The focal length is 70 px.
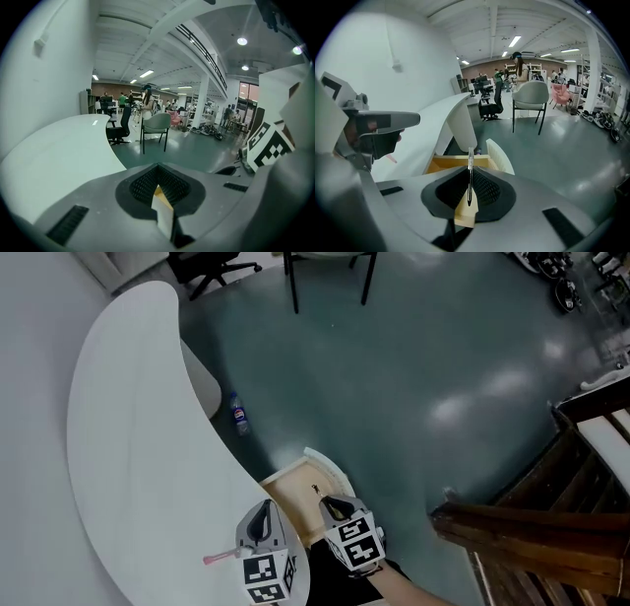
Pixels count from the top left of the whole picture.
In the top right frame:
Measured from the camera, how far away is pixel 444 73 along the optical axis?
3.853 ft

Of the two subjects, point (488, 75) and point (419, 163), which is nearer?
point (419, 163)

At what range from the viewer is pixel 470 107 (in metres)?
1.54

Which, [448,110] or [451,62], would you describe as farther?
[451,62]

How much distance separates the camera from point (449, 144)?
1201 millimetres

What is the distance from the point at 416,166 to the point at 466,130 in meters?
0.74

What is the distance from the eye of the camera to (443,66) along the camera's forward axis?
1.13 meters

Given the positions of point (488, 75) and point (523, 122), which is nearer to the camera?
point (523, 122)

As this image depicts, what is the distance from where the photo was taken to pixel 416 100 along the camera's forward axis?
68.4cm

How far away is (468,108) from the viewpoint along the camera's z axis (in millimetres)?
1577

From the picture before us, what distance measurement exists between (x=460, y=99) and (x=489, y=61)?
5.91 m

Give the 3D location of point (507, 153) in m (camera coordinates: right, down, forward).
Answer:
(0.491, 0.317, 0.910)

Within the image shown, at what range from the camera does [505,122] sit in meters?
1.46

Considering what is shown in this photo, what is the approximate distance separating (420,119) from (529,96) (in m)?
1.07

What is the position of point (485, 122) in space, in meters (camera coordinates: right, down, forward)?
(0.321, -0.146, 1.644)

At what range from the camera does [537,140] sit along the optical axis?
897 millimetres

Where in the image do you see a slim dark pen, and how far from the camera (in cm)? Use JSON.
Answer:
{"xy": [470, 174], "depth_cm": 10.0}

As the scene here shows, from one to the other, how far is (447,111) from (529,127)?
1.42 meters
